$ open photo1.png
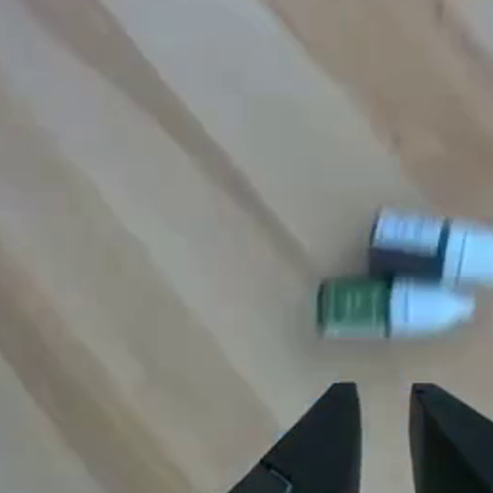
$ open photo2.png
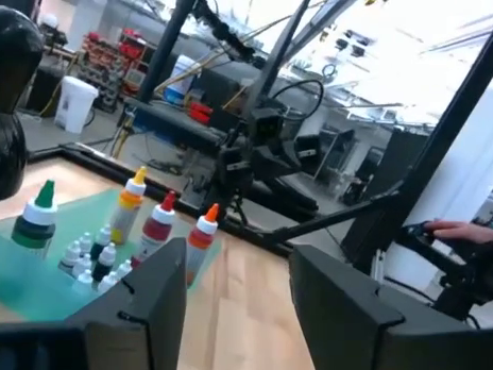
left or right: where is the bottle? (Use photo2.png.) Left
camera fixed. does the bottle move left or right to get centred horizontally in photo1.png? Left
